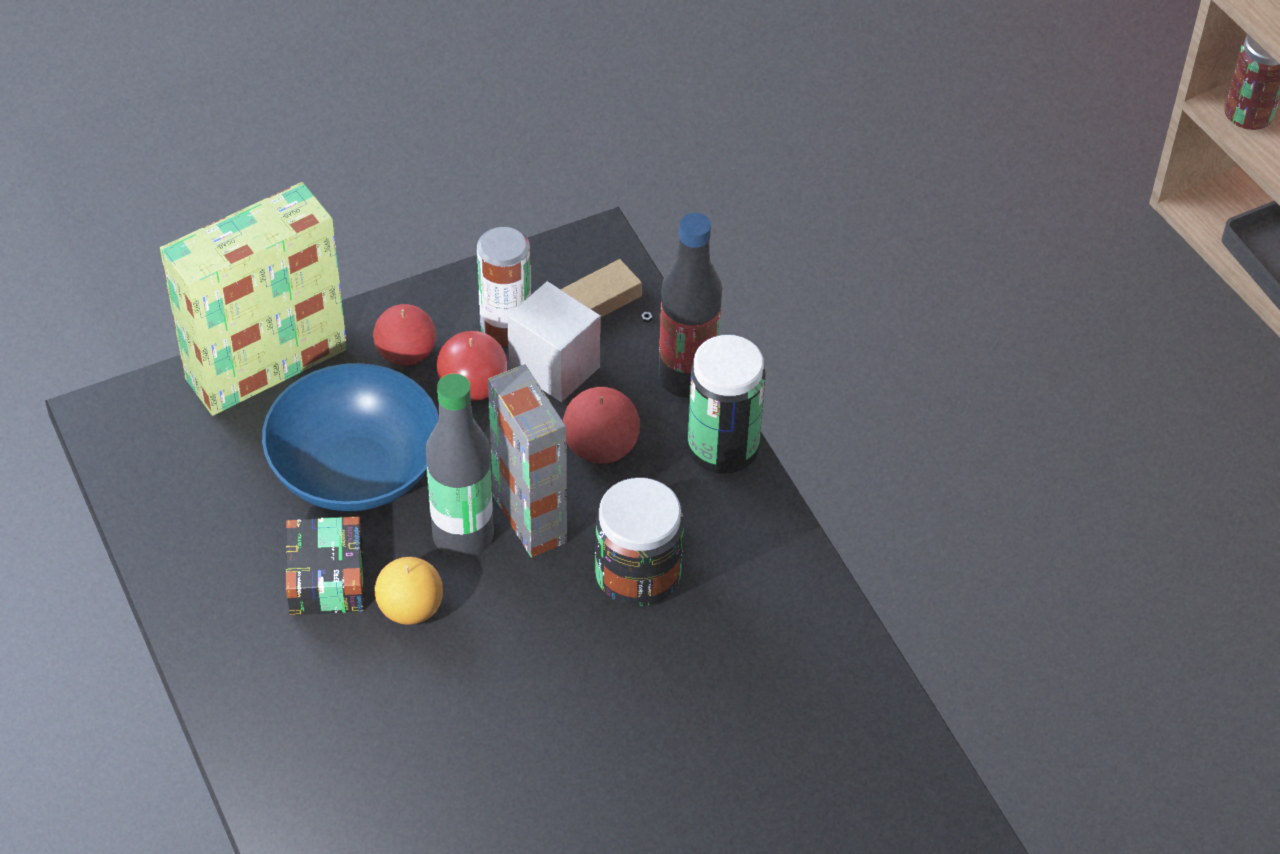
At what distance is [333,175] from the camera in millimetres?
3914

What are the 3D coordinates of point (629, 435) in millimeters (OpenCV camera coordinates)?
(-10, 8, 2549)

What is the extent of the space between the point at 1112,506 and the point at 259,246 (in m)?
1.50

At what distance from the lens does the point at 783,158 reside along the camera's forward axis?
155.62 inches

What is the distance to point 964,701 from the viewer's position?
3.36 m

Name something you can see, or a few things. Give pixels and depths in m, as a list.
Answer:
- box (606, 288): 2.701 m
- bowl (350, 436): 2.599 m

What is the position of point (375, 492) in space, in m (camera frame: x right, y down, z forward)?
(-0.262, 0.065, 2.555)

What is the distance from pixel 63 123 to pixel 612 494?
1.84 metres

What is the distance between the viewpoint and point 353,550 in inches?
96.92

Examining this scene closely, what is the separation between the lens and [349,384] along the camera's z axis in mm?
2599

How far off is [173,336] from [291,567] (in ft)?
4.39

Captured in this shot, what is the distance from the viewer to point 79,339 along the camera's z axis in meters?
3.71

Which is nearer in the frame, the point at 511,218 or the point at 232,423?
the point at 232,423

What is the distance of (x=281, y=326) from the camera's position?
101.67 inches

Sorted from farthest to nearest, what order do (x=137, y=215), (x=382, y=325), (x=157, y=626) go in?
(x=137, y=215)
(x=382, y=325)
(x=157, y=626)

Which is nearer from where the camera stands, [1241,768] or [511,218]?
[1241,768]

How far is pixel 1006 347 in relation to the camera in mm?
3730

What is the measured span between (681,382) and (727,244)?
1.24 meters
